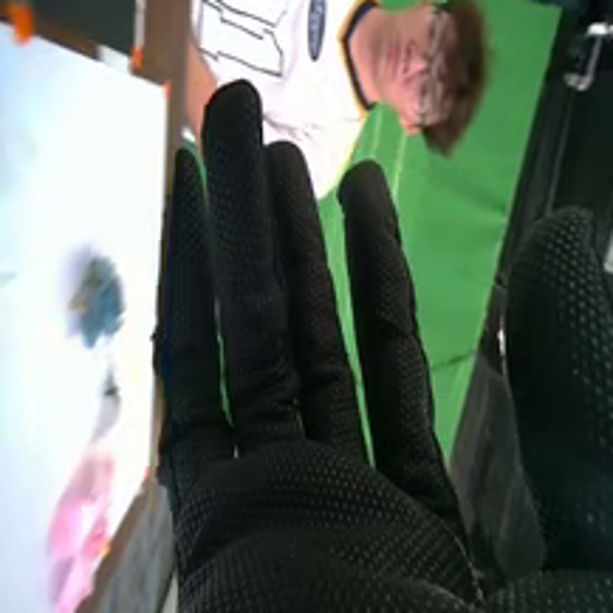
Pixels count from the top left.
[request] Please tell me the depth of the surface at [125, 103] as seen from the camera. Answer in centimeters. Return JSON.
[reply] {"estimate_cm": 28.4}
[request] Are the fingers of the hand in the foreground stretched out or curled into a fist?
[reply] The fingers are stretched out.
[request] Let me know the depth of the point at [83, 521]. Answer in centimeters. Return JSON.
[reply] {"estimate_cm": 29.9}
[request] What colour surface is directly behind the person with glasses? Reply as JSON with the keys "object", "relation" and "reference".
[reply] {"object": "green surface", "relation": "behind", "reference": "person with glasses"}
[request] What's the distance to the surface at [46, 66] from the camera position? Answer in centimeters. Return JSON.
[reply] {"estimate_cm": 20.4}
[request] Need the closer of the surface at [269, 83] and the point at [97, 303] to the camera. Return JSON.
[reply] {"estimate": "point at [97, 303]"}
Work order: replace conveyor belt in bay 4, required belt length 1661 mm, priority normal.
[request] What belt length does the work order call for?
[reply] The work order calls for a belt length of 1661 mm.
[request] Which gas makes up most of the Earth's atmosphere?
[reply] Nitrogen
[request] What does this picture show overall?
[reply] A black textured hand reaches into view in front of a person in a white top against a green background, with a bright white surface bearing blurry pink and blue-grey shapes at the left.
